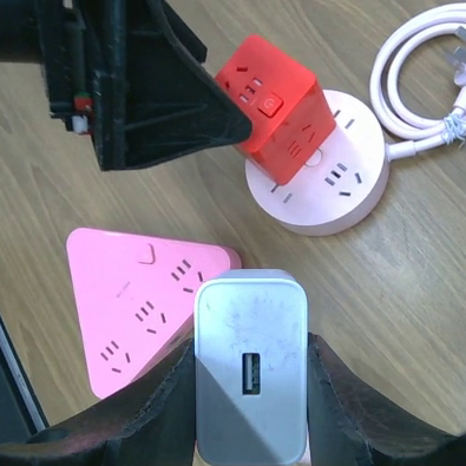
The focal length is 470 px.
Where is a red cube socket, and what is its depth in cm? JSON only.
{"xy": [276, 91], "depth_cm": 27.5}
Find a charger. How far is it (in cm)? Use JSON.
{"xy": [250, 312], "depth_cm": 12.9}
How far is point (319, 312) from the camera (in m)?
0.337
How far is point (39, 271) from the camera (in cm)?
43.2
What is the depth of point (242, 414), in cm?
13.1
